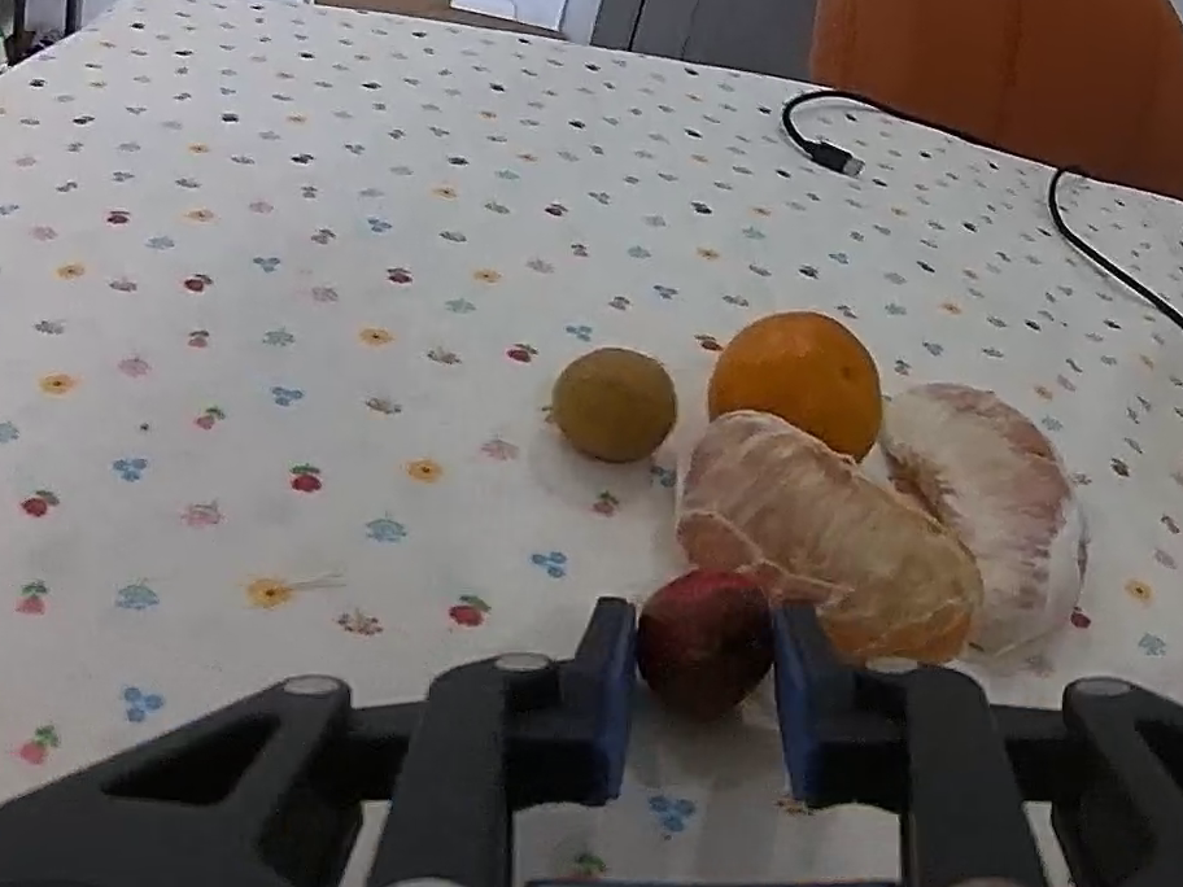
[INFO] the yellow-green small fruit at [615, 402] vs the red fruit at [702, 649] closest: the red fruit
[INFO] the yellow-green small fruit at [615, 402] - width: 2.8 centimetres
